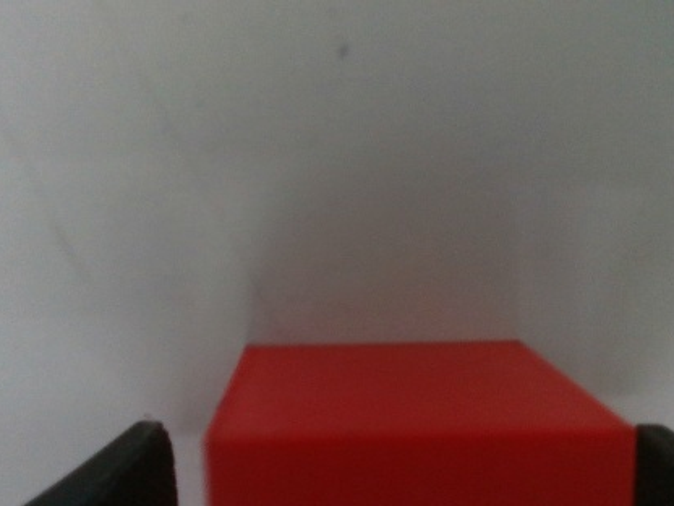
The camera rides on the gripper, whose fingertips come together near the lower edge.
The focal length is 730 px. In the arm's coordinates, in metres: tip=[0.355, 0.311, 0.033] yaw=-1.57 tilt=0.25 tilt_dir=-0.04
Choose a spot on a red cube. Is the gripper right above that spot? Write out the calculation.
Red cube: at (420, 463)
Spot straight below the gripper: (394, 486)
Gap right in the picture ≈ 0.002 m
Gap up in the picture ≈ 0.013 m
Picture right, in the arm's axes = (cos(yaw), sin(yaw)) = (cos(-1.57), sin(-1.57)) = (0.001, -1.000)
Picture up, in the arm's axes = (-sin(yaw), cos(yaw)) = (1.000, 0.001)
Move = gap right × picture right + gap up × picture up = 0.002 × (0.001, -1.000) + 0.013 × (1.000, 0.001) = (0.013, -0.002) m
Goal = tip + move = (0.355, 0.311) + (0.013, -0.002) = (0.368, 0.309) m
Length of the move = √(0.013² + (-0.002)²) = 0.013 m
Lined up (within 0.02 m)? 0.013 < 0.02, so yes
